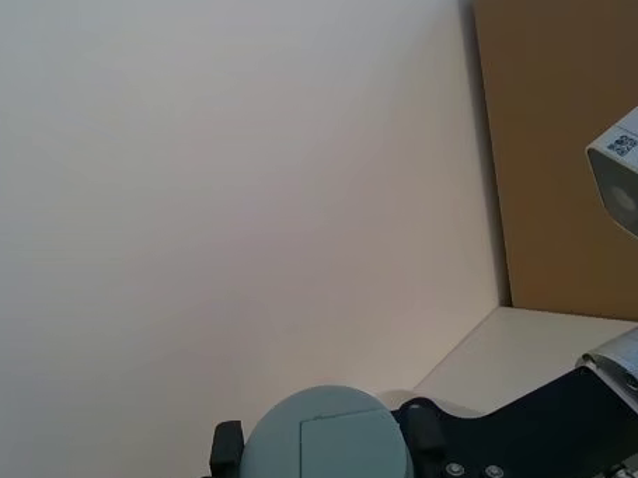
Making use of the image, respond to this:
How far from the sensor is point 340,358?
67.1 cm

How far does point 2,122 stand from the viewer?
1.276ft

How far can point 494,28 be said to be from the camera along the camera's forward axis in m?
0.79

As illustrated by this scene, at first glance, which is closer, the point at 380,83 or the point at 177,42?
the point at 177,42

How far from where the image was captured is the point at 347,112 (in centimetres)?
65.5

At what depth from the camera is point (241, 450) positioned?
0.17 meters

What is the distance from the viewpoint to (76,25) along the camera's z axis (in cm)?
42.4

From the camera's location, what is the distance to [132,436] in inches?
18.64

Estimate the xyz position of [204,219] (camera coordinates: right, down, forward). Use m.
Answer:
(-0.108, -0.018, 0.519)

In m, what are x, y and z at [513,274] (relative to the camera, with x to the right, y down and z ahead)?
(0.314, 0.057, 0.898)

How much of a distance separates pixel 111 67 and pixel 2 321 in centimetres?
21.6

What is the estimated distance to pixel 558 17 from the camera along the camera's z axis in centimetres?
72.5

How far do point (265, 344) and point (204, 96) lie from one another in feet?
0.85

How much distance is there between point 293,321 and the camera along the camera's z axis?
0.61 meters

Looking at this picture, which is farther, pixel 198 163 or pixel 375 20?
pixel 375 20

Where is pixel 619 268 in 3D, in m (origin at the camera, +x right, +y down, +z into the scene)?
(0.416, 0.041, 0.773)

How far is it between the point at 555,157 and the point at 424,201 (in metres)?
0.20

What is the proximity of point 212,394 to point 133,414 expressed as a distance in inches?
3.28

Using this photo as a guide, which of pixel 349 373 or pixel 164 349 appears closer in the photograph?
pixel 164 349

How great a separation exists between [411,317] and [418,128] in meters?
0.26

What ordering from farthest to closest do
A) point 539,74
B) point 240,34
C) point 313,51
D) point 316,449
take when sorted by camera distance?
point 539,74 > point 313,51 > point 240,34 > point 316,449

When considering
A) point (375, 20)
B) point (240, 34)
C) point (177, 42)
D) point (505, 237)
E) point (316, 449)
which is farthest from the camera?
point (505, 237)

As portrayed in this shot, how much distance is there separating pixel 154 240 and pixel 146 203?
33mm
